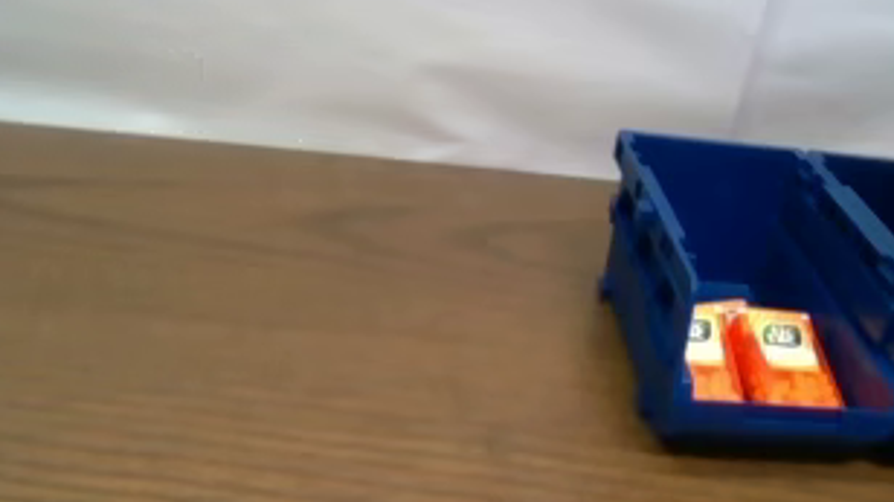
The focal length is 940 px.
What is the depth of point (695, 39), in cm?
57.1
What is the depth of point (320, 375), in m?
0.410
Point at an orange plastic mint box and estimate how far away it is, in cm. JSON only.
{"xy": [788, 378], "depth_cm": 39.6}
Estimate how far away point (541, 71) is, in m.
0.581
